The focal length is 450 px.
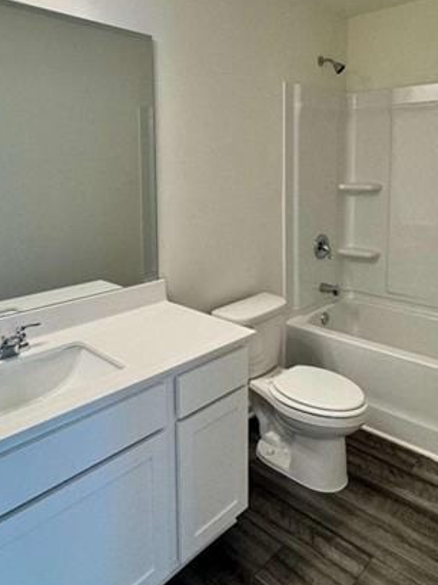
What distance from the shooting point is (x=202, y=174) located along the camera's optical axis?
2.08 m

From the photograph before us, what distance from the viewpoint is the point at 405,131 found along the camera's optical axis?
2.66 meters

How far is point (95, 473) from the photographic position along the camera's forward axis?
4.24 ft

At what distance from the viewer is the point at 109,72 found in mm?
1666

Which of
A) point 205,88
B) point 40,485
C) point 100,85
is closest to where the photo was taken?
point 40,485

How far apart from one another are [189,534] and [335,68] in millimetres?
2589

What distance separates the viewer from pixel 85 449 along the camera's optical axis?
1.26 meters

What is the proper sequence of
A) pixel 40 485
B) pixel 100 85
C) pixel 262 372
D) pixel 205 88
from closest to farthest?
1. pixel 40 485
2. pixel 100 85
3. pixel 205 88
4. pixel 262 372

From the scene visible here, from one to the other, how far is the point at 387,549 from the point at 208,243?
4.61ft

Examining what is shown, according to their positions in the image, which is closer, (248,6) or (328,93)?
(248,6)

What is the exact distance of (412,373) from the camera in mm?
2324

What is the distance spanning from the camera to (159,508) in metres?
1.51

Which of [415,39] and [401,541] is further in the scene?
[415,39]

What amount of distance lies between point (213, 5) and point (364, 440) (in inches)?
91.1

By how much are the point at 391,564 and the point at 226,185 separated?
165cm

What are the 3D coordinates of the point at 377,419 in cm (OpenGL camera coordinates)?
(84, -64, -252)

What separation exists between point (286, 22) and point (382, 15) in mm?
758

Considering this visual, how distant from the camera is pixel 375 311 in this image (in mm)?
3033

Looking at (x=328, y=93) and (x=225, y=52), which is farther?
(x=328, y=93)

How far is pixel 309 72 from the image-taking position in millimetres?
2529

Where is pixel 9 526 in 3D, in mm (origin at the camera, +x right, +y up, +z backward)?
(-472, -509, -1148)

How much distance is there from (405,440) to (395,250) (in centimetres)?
113

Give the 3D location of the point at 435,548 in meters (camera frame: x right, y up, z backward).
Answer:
(0.81, -0.91, -1.84)
